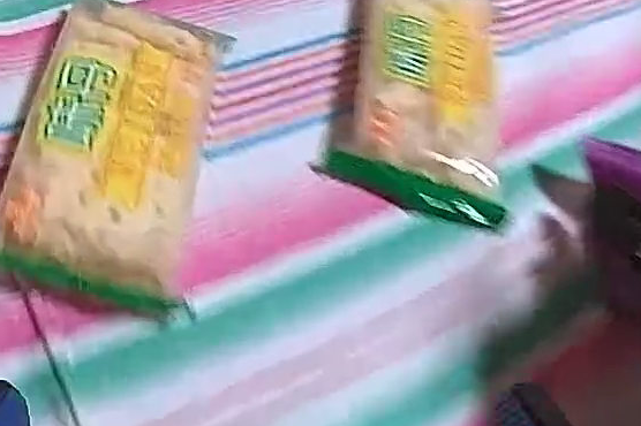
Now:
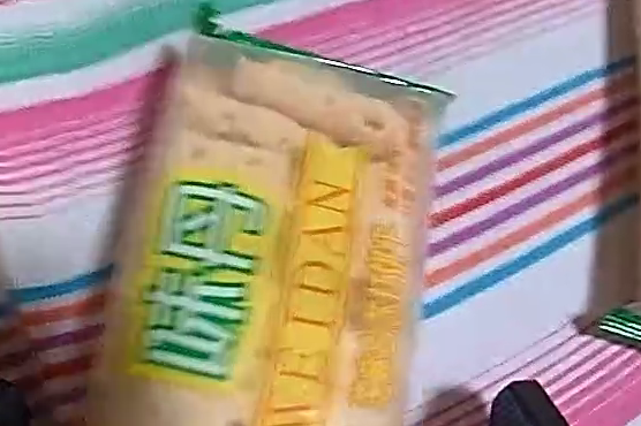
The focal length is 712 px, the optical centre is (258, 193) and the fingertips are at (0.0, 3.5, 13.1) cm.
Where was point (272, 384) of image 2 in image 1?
[115, 155]
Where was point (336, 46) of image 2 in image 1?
[164, 12]
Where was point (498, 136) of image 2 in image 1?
[264, 66]
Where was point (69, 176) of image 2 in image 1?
[1, 74]
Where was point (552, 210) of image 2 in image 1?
[297, 108]
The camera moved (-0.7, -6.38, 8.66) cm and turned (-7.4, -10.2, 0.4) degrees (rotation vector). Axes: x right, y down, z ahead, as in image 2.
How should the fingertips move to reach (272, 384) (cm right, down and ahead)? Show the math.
Same point in image 1: (115, 155)
Lens distortion: small
Corrected for the turn = (115, 155) rotated by (7.4, 10.2, -0.4) degrees = (242, 64)
Shift in y = 64 − 384 = -320 px
Pixels from centre = 64 − 193 = -129 px
Depth = (focal length × move down − pixels from centre × move ahead) / shift = (712 × (-6.38) − (-129) × 8.66) / (-320) = (-4542.56 − (-1117.14)) / (-320) = -3425.42 / (-320) = 10.7 cm
Right of the camera = (x − centre x) × depth / focal length = (272 − 258) × 10.7 / 712 = 0.2 cm
Down from the camera = (y − centre y) × depth / focal length = (384 − 193) × 10.7 / 712 = 2.9 cm
From the fingertips = (right, down, depth) − fingertips = (0.2, 2.9, 10.7) − (0.0, 3.5, 13.1) = (0.2, -0.6, -2.4) cm
Between the fingers? maybe
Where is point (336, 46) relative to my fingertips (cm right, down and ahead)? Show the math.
Same point in image 1: (164, 12)
Lens distortion: small
Corrected for the turn = (164, 12) rotated by (7.4, 10.2, -0.4) degrees = (289, -88)
Shift in y = -88 − 46 = -134 px
Pixels from centre = -88 − 193 = -281 px
Depth = (focal length × move down − pixels from centre × move ahead) / shift = (712 × (-6.38) − (-281) × 8.66) / (-134) = (-4542.56 − (-2433.46)) / (-134) = -2109.1 / (-134) = 15.7 cm
Right of the camera = (x − centre x) × depth / focal length = (336 − 258) × 15.7 / 712 = 1.7 cm
Down from the camera = (y − centre y) × depth / focal length = (46 − 193) × 15.7 / 712 = -3.2 cm
From the fingertips = (right, down, depth) − fingertips = (1.7, -3.2, 15.7) − (0.0, 3.5, 13.1) = (1.7, -6.7, 2.6) cm
Between the fingers? no
